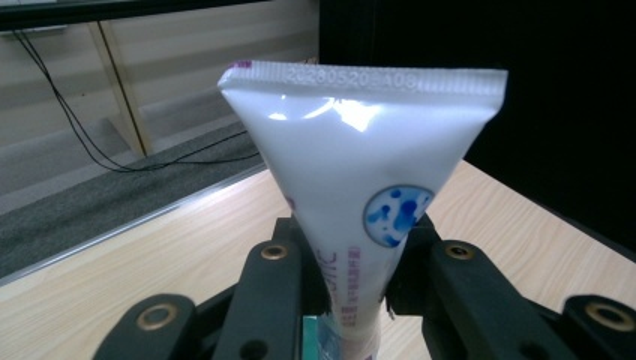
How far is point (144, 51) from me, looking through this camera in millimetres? 1264
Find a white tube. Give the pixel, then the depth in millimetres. (353, 197), 61 millimeters
